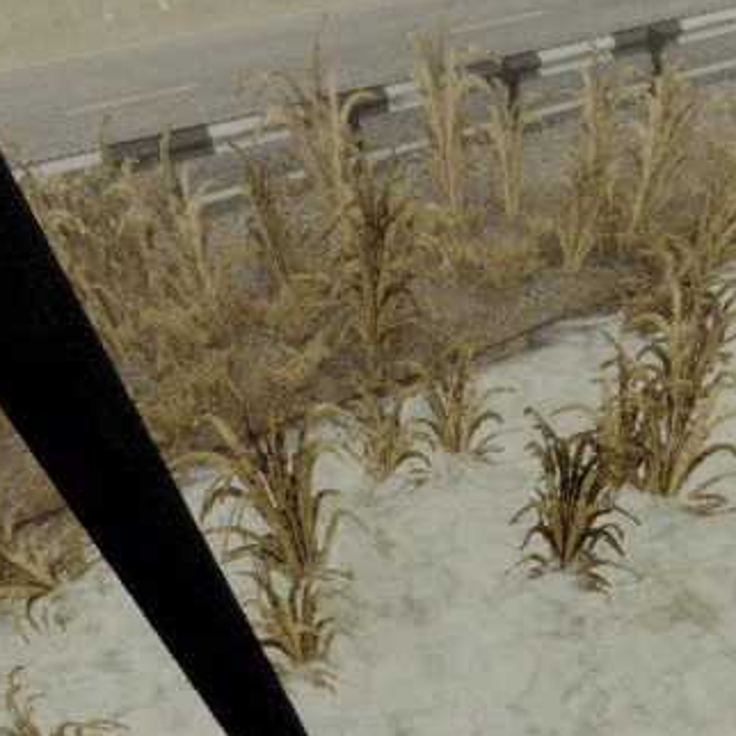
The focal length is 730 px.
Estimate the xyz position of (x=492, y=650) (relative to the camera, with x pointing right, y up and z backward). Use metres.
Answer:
(0.80, -1.82, -4.46)

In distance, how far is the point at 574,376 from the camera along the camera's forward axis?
20.6ft

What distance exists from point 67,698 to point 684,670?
152 inches

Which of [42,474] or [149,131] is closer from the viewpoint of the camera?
[42,474]

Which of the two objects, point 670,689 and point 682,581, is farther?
point 682,581

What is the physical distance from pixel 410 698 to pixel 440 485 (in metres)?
1.79

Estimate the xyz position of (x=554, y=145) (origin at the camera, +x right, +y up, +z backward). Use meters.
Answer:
(2.32, 2.67, -9.00)

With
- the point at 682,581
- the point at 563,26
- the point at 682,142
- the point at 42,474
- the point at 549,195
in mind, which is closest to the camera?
the point at 682,581

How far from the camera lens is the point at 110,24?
15700mm

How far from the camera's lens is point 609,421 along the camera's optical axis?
4120mm

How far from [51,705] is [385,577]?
2190 millimetres

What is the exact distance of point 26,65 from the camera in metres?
14.1

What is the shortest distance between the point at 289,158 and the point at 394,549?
3554 mm

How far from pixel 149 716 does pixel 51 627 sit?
1.08 meters

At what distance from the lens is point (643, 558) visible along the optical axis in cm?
483

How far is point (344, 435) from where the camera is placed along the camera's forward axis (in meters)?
5.93

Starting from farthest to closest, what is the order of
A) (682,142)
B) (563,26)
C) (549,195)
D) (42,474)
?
1. (563,26)
2. (549,195)
3. (682,142)
4. (42,474)

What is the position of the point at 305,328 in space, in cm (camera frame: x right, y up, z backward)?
(-48, 30, -640)

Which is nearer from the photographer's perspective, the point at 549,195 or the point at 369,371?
the point at 369,371

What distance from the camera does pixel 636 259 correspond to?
684 centimetres

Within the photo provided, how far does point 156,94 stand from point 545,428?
930cm

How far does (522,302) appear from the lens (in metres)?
6.55

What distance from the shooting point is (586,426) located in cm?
602
